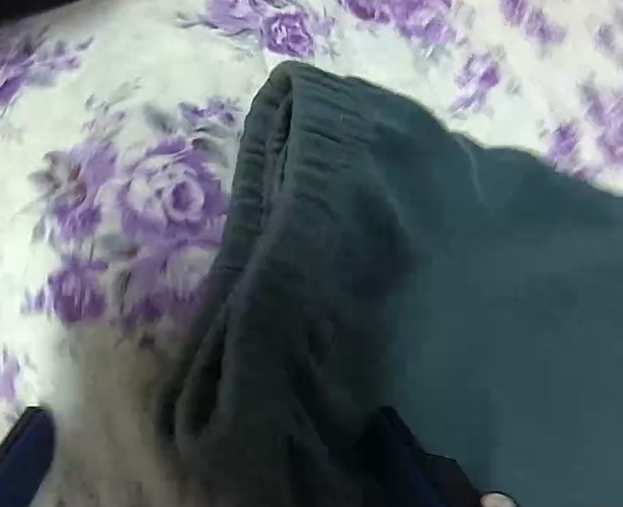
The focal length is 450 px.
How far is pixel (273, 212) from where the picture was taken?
Approx. 3.8 in.
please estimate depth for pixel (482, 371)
Approx. 5.0 in.
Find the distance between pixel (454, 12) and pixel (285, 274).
Approx. 6.9 in.
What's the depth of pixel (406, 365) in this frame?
Approx. 4.5 in.
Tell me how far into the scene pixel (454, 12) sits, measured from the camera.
Approx. 7.5 in.
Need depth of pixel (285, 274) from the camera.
Approx. 3.7 in.
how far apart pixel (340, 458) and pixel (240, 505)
Approx. 1.1 in.
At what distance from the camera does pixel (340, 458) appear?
Approx. 3.9 in.
